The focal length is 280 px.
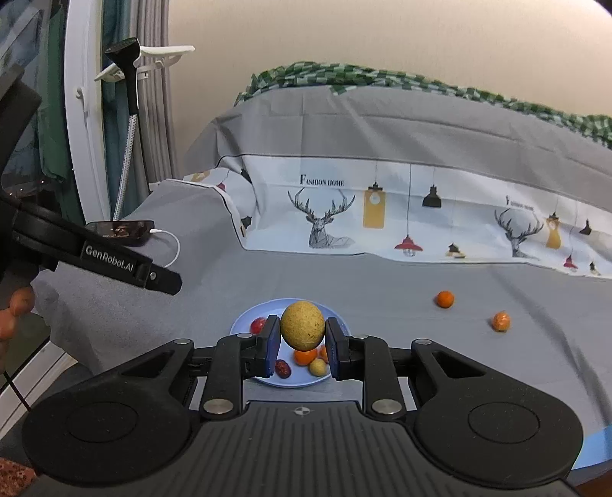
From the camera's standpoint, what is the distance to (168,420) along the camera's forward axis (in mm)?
49

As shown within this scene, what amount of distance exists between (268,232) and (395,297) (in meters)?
0.40

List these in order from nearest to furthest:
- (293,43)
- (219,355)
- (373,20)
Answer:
1. (219,355)
2. (373,20)
3. (293,43)

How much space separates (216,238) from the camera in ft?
2.12

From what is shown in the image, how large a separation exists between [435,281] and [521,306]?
0.23 m

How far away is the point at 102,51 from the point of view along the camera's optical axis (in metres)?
0.65

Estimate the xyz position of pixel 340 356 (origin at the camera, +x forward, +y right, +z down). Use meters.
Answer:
(0.097, 0.013, 0.035)

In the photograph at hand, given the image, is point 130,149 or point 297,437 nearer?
point 297,437

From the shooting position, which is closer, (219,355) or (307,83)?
(219,355)

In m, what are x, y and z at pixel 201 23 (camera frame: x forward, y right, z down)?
(0.812, -0.411, -0.938)

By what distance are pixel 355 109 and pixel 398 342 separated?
2.063 ft

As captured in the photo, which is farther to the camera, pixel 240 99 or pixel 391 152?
pixel 240 99

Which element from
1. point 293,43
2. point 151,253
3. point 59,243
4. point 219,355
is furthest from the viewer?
point 293,43

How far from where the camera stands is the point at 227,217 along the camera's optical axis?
692mm

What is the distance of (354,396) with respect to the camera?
380 millimetres

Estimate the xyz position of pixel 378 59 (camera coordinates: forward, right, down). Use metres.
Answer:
(0.769, 0.250, -0.660)

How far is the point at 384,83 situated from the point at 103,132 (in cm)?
102.9

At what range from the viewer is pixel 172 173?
113.5cm

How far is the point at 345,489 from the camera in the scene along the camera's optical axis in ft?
0.12

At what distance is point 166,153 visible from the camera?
41.81 inches

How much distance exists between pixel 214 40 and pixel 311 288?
39.87 inches

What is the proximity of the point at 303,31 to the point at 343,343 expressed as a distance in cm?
105.9

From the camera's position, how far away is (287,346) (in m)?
0.47
